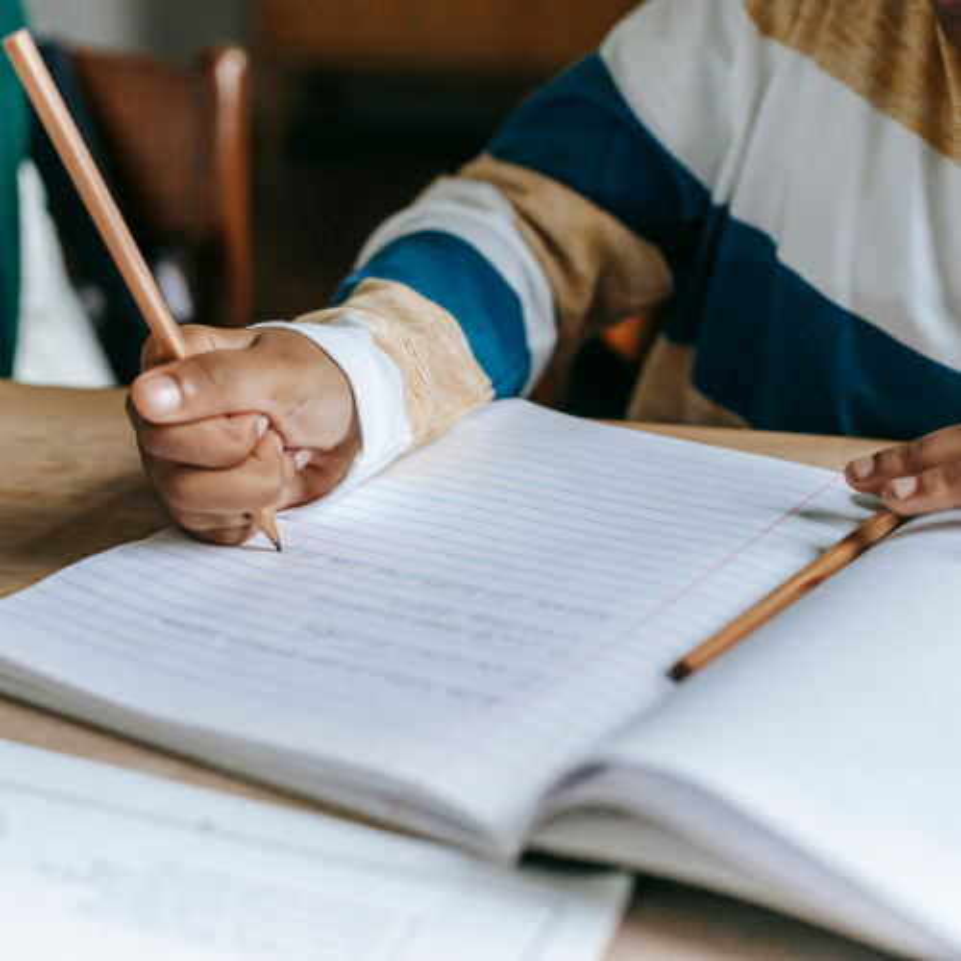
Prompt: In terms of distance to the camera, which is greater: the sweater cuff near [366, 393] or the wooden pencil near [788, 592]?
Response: Checking the sweater cuff near [366, 393] against the wooden pencil near [788, 592], the farther from the camera turns out to be the sweater cuff.

